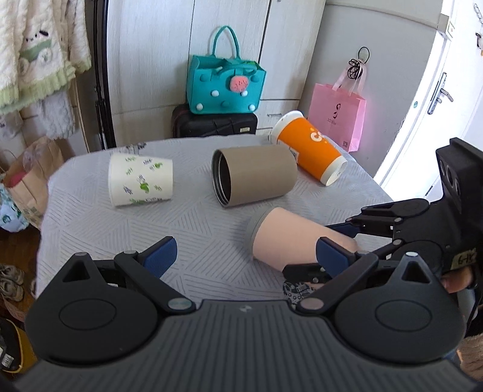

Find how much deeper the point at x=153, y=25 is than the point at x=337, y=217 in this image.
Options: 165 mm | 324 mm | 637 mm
324 mm
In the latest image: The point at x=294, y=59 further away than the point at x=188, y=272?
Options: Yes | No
Yes
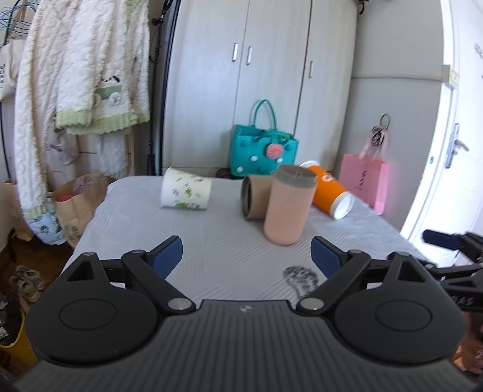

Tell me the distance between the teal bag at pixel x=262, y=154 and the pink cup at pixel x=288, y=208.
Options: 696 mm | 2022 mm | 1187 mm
696 mm
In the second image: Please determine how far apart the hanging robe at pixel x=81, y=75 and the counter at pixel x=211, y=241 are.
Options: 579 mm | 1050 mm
579 mm
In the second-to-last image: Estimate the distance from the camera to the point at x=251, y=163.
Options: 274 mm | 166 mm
274 mm
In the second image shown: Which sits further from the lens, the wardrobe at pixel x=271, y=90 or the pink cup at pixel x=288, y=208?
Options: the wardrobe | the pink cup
the wardrobe
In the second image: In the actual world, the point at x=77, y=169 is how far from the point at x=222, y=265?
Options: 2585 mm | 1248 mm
1248 mm
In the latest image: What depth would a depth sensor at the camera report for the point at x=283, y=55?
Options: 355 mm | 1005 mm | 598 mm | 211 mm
1005 mm
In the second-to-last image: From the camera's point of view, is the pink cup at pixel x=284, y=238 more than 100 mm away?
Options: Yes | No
Yes
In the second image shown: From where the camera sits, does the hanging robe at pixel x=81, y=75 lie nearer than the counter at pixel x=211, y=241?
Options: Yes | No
No
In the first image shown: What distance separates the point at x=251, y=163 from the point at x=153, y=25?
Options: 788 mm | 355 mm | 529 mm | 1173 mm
788 mm
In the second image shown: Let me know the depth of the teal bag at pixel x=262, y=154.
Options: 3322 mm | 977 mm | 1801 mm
977 mm
